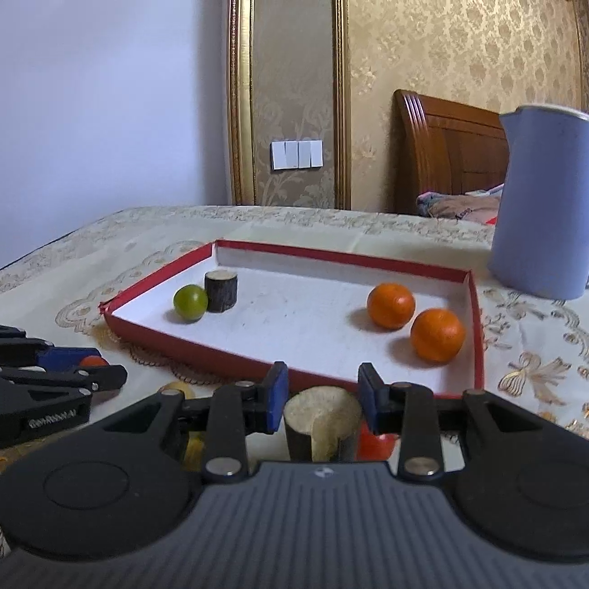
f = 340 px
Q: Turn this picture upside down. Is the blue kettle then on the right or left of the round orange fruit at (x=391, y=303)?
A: Left
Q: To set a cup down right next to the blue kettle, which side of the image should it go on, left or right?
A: Right
